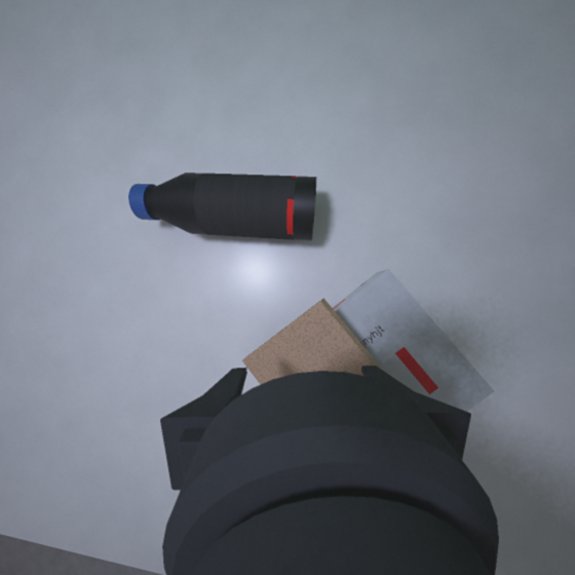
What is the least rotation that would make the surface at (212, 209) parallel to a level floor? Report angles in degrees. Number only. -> 27
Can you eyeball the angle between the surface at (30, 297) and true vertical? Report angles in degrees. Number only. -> 90
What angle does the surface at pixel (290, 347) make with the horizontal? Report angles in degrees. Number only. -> 32
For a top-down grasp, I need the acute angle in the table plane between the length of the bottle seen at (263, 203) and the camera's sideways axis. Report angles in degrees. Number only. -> 5
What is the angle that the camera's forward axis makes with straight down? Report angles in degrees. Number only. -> 6
